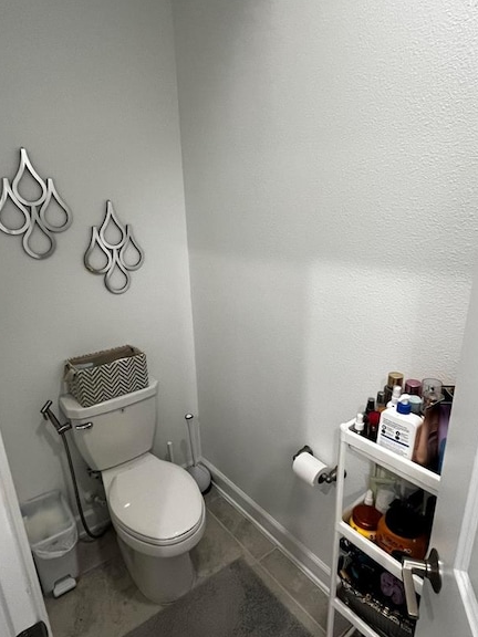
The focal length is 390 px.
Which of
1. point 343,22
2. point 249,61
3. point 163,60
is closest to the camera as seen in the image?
point 343,22

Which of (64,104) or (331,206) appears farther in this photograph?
(64,104)

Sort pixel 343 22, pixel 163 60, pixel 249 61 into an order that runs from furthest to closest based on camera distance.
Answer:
pixel 163 60
pixel 249 61
pixel 343 22

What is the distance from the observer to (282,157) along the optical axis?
1240 millimetres

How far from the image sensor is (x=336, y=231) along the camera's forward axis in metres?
1.13

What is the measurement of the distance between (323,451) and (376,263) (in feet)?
2.27

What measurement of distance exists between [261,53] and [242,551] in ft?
6.30

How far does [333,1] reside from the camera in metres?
1.01

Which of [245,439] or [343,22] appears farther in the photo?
[245,439]

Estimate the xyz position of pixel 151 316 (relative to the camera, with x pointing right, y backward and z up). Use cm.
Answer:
(-41, -180, 0)

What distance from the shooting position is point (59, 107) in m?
1.41

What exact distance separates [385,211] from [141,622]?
1.66 m

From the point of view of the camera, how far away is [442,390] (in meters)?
0.92

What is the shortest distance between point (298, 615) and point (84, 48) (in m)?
2.23

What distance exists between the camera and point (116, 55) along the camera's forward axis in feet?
4.88

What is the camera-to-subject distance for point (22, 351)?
1.49m

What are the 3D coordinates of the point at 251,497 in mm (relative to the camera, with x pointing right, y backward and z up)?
(59, -1812, -860)

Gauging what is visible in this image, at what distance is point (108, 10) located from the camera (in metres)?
1.44

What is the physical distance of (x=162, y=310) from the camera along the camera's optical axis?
1827mm

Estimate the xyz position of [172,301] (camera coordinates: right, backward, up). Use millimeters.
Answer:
(-323, -1849, 75)

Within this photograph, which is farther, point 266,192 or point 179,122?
point 179,122

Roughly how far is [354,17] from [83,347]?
144 cm

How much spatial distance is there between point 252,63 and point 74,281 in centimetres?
102
